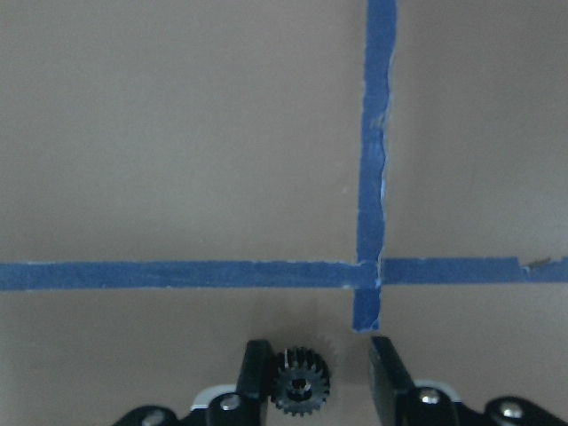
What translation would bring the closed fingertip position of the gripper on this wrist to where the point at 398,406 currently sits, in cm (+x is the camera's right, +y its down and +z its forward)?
(1.8, -0.5, -4.8)

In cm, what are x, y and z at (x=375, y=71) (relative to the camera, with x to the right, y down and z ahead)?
(2.9, -4.7, 13.5)

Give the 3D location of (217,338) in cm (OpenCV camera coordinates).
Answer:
(-2.5, 4.5, 15.0)

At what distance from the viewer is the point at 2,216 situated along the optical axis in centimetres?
13.9

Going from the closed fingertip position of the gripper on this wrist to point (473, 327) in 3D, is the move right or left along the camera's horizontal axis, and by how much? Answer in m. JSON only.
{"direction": "right", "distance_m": 0.057}

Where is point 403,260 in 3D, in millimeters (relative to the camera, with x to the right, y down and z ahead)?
(42, 16, 147)

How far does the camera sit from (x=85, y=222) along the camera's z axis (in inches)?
5.54

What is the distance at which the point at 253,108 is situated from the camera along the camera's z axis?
0.445 ft

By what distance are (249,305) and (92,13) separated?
0.109 meters

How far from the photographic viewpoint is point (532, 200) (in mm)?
145

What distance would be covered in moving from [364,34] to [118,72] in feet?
0.263

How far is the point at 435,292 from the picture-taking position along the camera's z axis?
0.491 feet

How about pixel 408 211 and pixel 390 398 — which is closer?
pixel 390 398

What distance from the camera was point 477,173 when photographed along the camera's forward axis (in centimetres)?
14.2

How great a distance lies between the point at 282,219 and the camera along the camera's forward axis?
5.62 inches

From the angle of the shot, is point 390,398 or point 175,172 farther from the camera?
point 175,172

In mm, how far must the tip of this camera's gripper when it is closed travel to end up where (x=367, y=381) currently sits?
20

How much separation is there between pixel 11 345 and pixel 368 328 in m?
0.129

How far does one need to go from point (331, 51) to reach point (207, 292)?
92 mm

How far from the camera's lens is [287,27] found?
0.431 ft

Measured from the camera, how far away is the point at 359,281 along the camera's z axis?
0.148m

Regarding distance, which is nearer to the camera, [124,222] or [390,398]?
[390,398]

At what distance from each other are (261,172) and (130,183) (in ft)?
0.146

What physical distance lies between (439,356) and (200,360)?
3.52 inches
